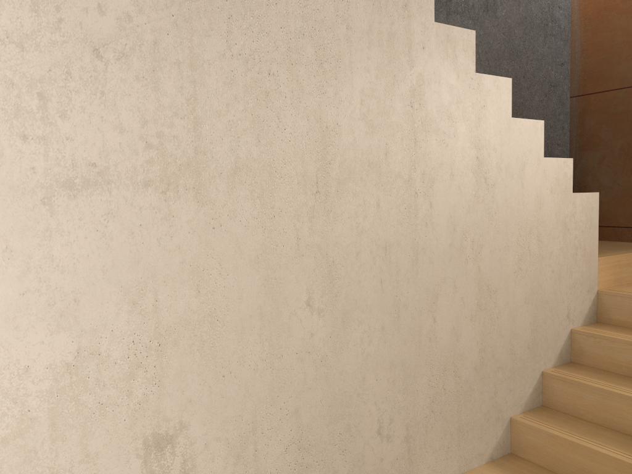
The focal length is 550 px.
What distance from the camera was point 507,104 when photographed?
2.53 m

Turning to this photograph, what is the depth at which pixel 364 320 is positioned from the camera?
2.13 m

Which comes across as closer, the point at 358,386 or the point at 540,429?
the point at 358,386

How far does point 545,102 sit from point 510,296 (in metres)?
2.01

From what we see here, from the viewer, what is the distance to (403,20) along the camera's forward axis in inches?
85.3

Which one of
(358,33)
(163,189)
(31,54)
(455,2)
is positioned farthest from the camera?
(455,2)

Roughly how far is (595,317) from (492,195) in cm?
111

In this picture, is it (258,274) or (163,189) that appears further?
(258,274)

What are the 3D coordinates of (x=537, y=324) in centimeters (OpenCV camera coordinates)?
(111, 44, 275)

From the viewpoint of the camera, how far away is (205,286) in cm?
176

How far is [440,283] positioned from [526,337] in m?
0.68

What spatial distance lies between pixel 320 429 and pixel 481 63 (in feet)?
8.68

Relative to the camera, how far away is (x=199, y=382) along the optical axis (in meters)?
1.77

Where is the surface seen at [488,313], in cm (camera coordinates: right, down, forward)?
(80, 36, 254)

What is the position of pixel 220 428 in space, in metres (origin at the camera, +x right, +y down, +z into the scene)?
(-0.32, 0.64, 1.82)

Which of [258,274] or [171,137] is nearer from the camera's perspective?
[171,137]

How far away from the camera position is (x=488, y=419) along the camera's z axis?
258 centimetres

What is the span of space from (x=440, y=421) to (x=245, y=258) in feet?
3.98

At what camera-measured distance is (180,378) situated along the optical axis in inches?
68.2

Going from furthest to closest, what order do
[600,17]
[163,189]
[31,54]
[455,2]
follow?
[600,17] → [455,2] → [163,189] → [31,54]

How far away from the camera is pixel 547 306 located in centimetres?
278

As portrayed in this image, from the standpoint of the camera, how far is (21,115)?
145 cm

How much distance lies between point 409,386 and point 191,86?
1457 millimetres
